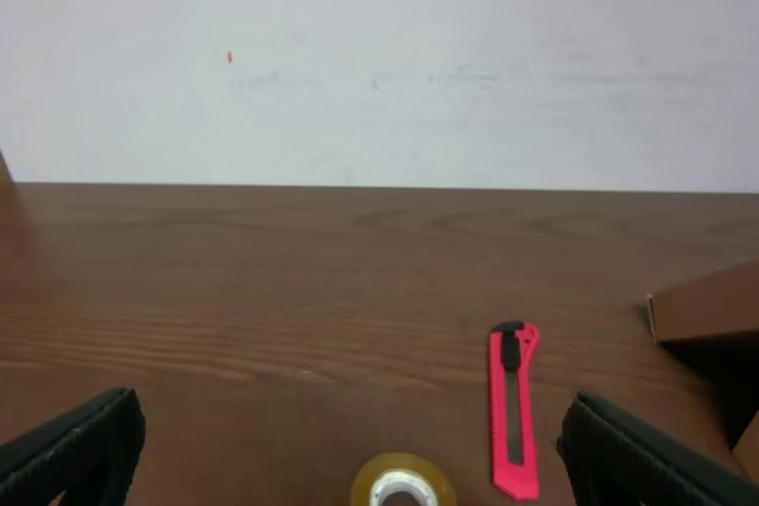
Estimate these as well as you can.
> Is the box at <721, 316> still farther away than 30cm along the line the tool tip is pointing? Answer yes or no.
No
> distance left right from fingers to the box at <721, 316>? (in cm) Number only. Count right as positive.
23.2
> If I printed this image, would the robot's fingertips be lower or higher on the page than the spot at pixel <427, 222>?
Lower
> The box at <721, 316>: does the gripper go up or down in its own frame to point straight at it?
down
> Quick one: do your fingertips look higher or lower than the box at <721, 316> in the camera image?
Lower
